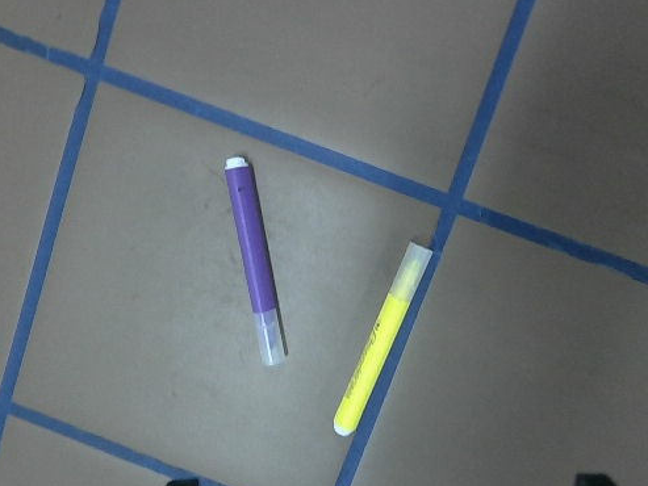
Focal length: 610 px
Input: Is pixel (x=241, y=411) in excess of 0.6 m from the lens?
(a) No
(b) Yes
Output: (a) No
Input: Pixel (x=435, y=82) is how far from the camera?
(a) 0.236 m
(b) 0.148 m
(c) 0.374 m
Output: (c) 0.374 m
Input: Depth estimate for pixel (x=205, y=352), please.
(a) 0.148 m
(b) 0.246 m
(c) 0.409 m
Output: (c) 0.409 m
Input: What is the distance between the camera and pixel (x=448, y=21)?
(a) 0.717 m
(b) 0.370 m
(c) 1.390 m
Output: (b) 0.370 m
